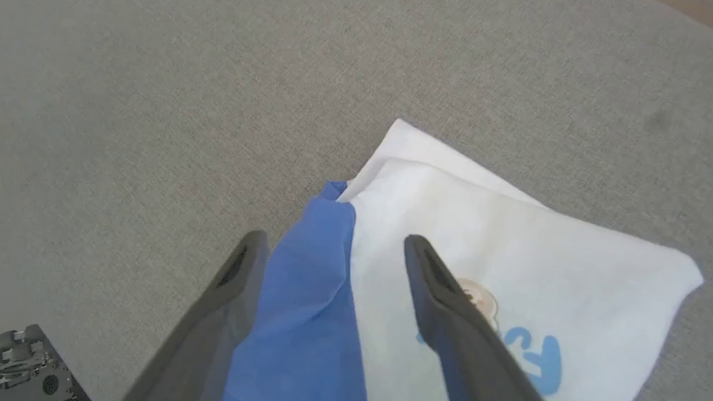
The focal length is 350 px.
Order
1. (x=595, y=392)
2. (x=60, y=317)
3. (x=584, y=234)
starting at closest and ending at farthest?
(x=595, y=392) → (x=584, y=234) → (x=60, y=317)

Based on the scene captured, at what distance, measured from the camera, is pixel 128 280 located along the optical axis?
8.56 inches

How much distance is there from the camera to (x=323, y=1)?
0.268 metres

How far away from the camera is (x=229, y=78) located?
9.78 inches

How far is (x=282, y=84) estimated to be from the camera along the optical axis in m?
0.243

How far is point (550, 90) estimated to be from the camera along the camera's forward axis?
232 millimetres

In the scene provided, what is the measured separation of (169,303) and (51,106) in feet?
0.689

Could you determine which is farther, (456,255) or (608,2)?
(608,2)

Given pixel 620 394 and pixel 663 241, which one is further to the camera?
pixel 663 241

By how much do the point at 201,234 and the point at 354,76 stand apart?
14.8 centimetres

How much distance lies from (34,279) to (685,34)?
0.500m

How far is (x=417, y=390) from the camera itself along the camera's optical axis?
0.176 metres

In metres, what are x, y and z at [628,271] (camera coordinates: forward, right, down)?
(0.186, 0.138, 0.036)

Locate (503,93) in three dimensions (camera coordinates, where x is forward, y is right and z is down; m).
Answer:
(0.232, 0.094, -0.068)

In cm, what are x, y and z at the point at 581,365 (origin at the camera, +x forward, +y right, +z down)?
(17.5, 11.0, 8.1)

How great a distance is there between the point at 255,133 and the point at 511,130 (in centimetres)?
16.4

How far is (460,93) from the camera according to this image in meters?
0.234

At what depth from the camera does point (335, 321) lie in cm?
16.1

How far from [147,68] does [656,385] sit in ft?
1.250

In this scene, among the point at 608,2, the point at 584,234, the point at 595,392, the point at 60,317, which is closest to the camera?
the point at 595,392

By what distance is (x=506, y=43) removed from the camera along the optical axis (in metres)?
0.247

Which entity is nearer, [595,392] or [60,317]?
[595,392]
